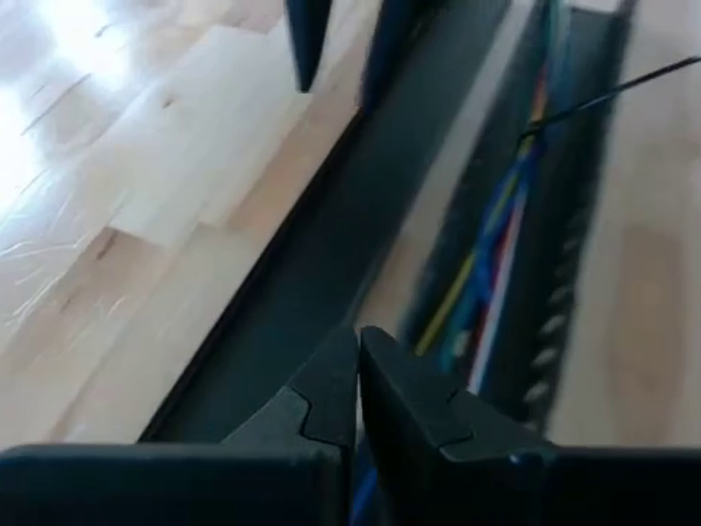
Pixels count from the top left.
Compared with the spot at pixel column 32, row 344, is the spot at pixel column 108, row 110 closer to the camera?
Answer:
no
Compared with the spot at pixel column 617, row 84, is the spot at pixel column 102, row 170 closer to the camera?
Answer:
yes
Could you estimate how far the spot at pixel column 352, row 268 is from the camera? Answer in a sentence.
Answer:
In this image, the depth of the spot at pixel column 352, row 268 is roughly 0.220 m.
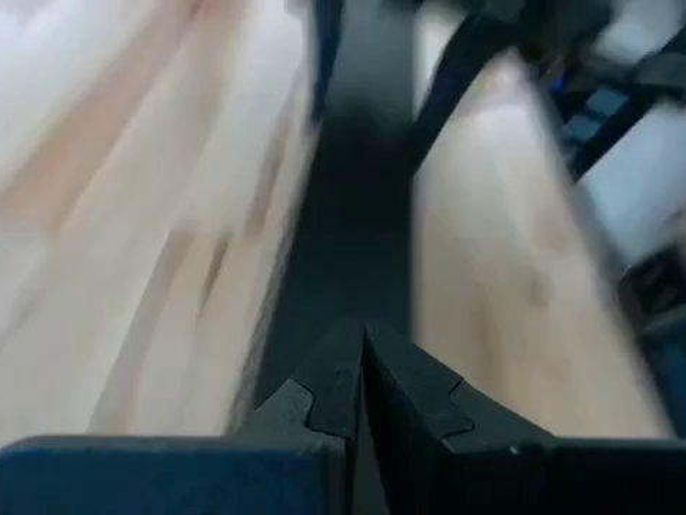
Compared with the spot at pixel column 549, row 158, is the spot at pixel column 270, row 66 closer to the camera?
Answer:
yes
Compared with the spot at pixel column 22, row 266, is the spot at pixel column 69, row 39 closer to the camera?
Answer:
no
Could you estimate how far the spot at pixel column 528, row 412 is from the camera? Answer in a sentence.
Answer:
In this image, the depth of the spot at pixel column 528, row 412 is roughly 0.217 m.
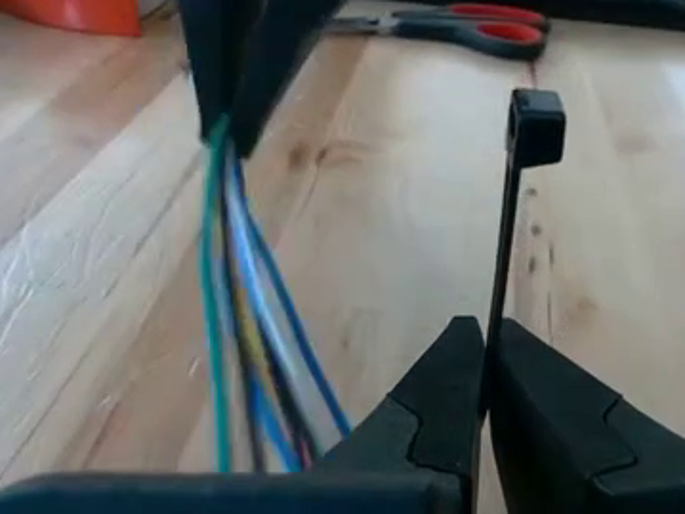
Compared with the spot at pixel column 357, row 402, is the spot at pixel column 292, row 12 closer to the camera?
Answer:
yes
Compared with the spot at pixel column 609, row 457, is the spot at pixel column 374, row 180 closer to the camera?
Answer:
no
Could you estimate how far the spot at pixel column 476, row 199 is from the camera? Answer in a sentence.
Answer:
In this image, the depth of the spot at pixel column 476, row 199 is roughly 0.238 m.
